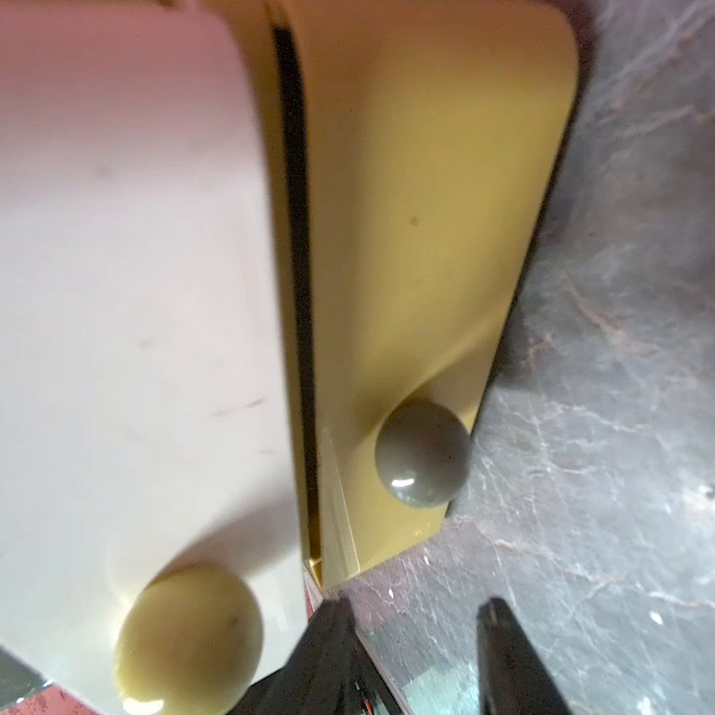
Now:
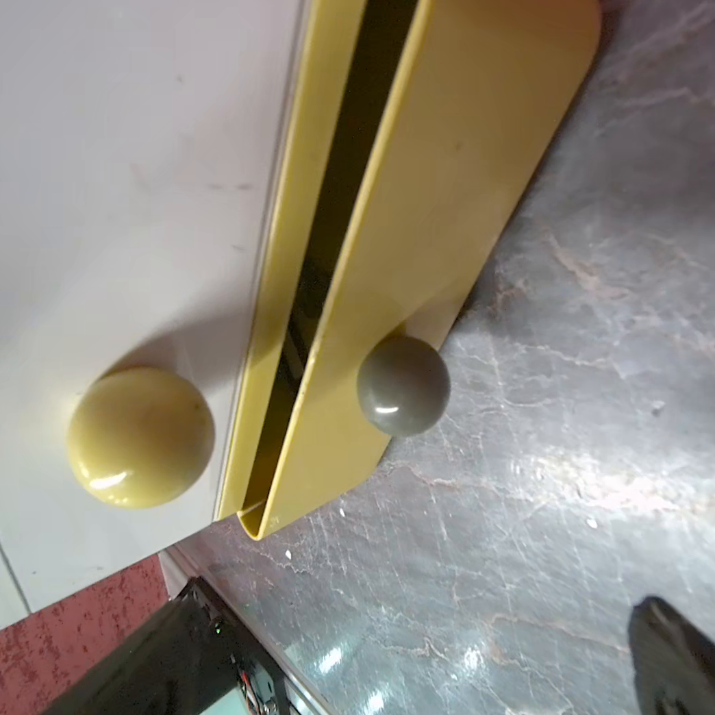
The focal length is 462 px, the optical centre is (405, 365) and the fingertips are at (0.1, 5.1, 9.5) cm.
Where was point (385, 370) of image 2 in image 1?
[399, 441]
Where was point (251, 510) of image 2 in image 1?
[321, 559]
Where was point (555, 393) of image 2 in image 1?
[598, 460]
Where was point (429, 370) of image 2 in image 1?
[444, 439]
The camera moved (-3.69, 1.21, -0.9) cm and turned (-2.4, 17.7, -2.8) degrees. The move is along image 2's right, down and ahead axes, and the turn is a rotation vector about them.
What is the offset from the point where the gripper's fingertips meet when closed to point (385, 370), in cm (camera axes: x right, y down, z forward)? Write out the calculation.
In image 1: (399, 441)
Lens distortion: small
Without the rotation = (399, 441) rotated by (2.4, -17.7, 2.8) degrees = (248, 421)
Shift in x = 248 − 385 = -137 px
Pixels from centre = 248 − 405 = -157 px
Depth = (focal length × move right − pixels from centre × move ahead) / shift = (462 × (-3.69) − (-157) × (-0.9)) / (-137) = (-1704.78 − 141.3) / (-137) = -1846.08 / (-137) = 13.5 cm
Right of the camera = (x − centre x) × depth / focal length = (385 − 405) × 13.5 / 462 = -0.6 cm
Down from the camera = (y − centre y) × depth / focal length = (370 − 365) × 13.5 / 462 = 0.1 cm
From the fingertips = (right, down, depth) − fingertips = (-0.6, 0.1, 13.5) − (0.1, 5.1, 9.5) = (-0.7, -5.0, 4.0) cm
If I closed now, would that point be between the fingertips? no
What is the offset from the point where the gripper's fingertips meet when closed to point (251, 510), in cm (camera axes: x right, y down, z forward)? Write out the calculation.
In image 1: (321, 559)
Lens distortion: small
Without the rotation = (321, 559) rotated by (2.4, -17.7, 2.8) degrees = (152, 549)
Shift in x = 152 − 251 = -99 px
Pixels from centre = 152 − 405 = -253 px
Depth = (focal length × move right − pixels from centre × move ahead) / shift = (462 × (-3.69) − (-253) × (-0.9)) / (-99) = (-1704.78 − 227.7) / (-99) = -1932.48 / (-99) = 19.5 cm
Right of the camera ≈ -6.5 cm
Down from the camera ≈ 5.7 cm
From the fingertips = (right, down, depth) − fingertips = (-6.5, 5.7, 19.5) − (0.1, 5.1, 9.5) = (-6.6, 0.6, 10.0) cm
If I closed now, would that point be between the fingertips? no
